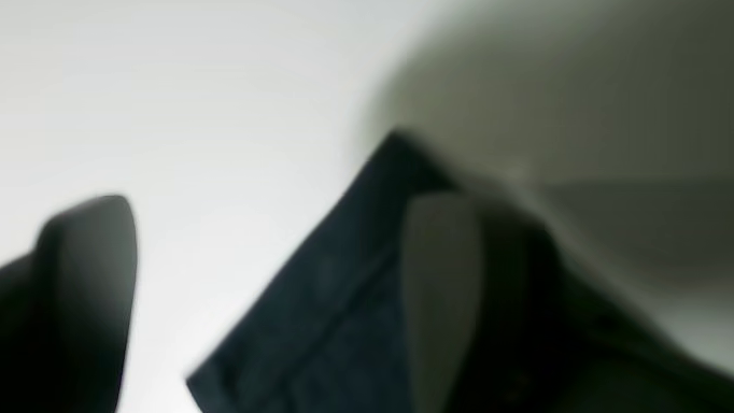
What's the z-distance of the spot at pixel (427, 114) from the camera?
13.4cm
What's the z-distance of the spot at pixel (248, 153) from the camera?
15.2cm
What's the z-distance of the spot at pixel (639, 52) from the camera?
11.9cm
What's the z-distance of the spot at pixel (602, 90) from the camera?
12.2cm
